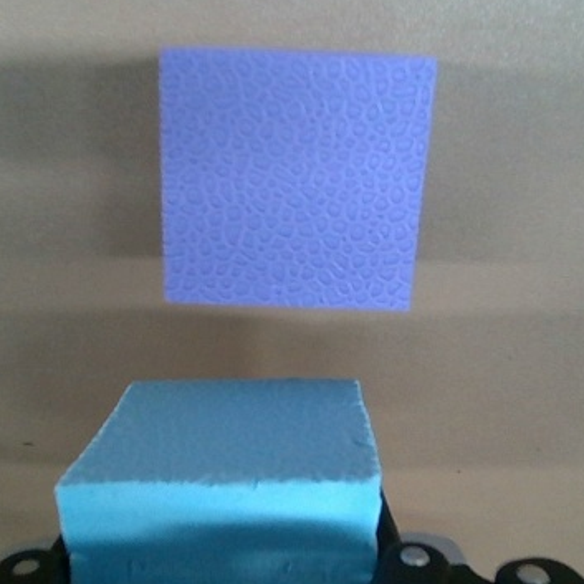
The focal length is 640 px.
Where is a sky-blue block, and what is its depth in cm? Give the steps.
Location: (220, 503)
Endpoints: (62, 521), (378, 521)
Size in the image = 378 - 62 = 316 px
Physical size ~ 5.6 cm
Depth = focal length * physical size / size in the image = 640 * 5.6 / 316 = 11.3 cm
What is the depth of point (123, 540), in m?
0.112
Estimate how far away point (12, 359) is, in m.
0.227
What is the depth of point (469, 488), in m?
0.244
